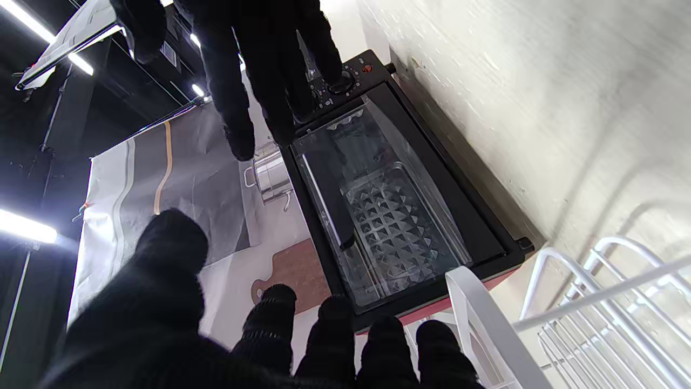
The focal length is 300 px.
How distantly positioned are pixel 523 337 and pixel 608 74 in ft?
1.175

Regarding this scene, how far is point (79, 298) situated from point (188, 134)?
63.2 cm

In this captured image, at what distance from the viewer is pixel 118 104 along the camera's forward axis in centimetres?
353.1

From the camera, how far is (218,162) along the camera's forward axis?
91.8 centimetres

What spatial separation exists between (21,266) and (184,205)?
2.050 meters

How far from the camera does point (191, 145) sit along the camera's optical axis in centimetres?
102.4

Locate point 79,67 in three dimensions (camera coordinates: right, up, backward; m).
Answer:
(-2.431, 1.288, -2.807)

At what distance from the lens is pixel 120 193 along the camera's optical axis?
1.096 metres

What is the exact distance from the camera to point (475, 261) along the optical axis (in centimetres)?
27.3

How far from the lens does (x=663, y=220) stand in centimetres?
15.0

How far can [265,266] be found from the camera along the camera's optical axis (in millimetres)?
689

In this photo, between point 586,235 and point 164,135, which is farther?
point 164,135

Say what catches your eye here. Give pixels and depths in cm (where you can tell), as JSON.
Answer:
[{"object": "oven", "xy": [388, 200], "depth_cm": 33.3}, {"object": "rack", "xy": [593, 302]}]

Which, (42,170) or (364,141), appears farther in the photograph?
(42,170)

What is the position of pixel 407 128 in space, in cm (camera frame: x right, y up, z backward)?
(9.3, 8.6, -35.4)

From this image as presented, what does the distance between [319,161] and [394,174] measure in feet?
0.322

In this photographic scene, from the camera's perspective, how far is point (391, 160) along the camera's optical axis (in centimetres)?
35.0

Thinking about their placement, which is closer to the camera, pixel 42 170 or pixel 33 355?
pixel 33 355
